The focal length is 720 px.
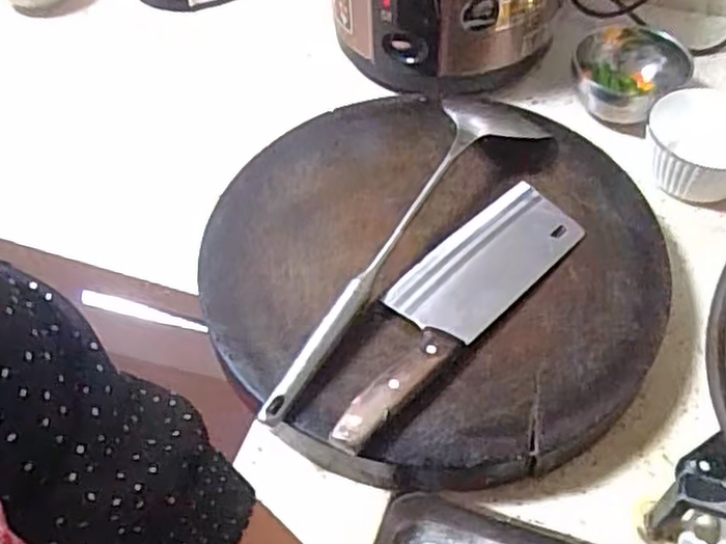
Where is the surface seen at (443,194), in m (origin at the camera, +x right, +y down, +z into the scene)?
(0.070, -0.067, 0.628)

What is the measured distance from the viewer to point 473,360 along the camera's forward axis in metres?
0.54

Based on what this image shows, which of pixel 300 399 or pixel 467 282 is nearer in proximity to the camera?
pixel 300 399

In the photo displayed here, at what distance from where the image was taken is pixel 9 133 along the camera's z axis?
1.09 metres

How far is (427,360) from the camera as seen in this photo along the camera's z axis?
52.0 centimetres

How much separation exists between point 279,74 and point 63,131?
0.36 meters

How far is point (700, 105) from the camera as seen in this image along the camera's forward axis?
0.67m

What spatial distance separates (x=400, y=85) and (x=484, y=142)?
0.18 m

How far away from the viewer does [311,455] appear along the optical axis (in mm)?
537

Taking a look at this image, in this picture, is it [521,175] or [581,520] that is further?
[521,175]

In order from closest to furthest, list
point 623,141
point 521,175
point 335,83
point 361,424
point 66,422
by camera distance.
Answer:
1. point 66,422
2. point 361,424
3. point 521,175
4. point 623,141
5. point 335,83

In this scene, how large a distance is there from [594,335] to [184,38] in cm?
71.5

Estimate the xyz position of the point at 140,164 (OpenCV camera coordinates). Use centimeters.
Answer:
(-34.6, -16.7, 112.3)

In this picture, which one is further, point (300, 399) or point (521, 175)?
point (521, 175)

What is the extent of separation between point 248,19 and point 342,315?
1.834 feet

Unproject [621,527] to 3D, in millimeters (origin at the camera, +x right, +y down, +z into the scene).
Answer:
(184, 182, 514)

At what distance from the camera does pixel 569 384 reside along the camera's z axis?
53.0cm

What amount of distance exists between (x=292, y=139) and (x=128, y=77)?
1.542 feet

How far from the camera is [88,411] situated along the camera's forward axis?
0.962ft

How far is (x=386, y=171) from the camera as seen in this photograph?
2.164 ft

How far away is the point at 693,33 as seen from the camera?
87.2 centimetres

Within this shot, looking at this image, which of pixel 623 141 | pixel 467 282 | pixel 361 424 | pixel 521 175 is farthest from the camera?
pixel 623 141

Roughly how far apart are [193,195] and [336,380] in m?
0.69
